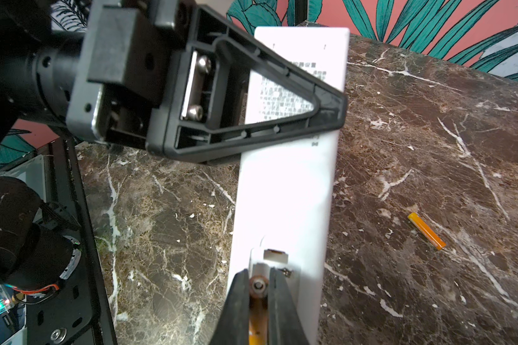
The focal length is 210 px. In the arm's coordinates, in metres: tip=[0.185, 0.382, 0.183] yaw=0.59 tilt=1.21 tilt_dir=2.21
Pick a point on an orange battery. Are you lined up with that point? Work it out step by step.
Orange battery: at (414, 217)
Spot straight below the gripper: (278, 331)
Error right in the picture ~ 0.175 m
Error up in the picture ~ 0.099 m
Picture right, in the arm's axes = (cos(yaw), sin(yaw)) = (cos(0.59), sin(0.59)) = (0.831, 0.556)
Picture up, in the arm's axes = (-sin(yaw), cos(yaw)) = (-0.556, 0.831)
Move = error right * picture right + error up * picture up = 0.175 * (0.831, 0.556) + 0.099 * (-0.556, 0.831) = (0.090, 0.180) m
New position = tip + move = (0.185, 0.382) + (0.090, 0.180) = (0.275, 0.562) m
Length of the move = sqrt(0.090**2 + 0.180**2) = 0.201 m
Lined up (within 0.02 m)? 0.201 >= 0.02, so no
